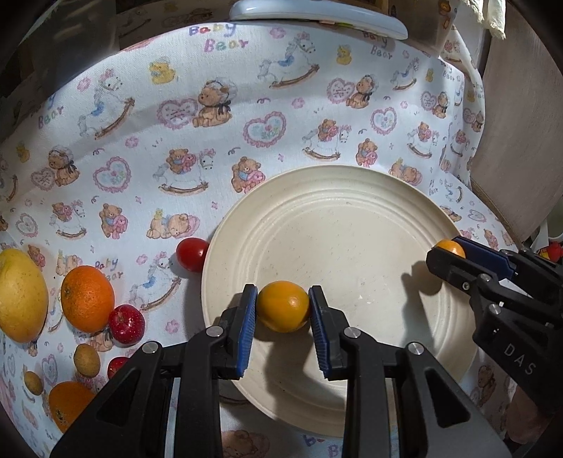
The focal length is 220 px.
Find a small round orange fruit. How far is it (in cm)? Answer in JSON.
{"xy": [282, 302], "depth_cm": 10.4}
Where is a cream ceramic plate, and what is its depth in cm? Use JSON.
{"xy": [356, 233], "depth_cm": 15.8}
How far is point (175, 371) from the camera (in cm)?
6.1
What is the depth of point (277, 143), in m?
0.175
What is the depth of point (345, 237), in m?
0.156
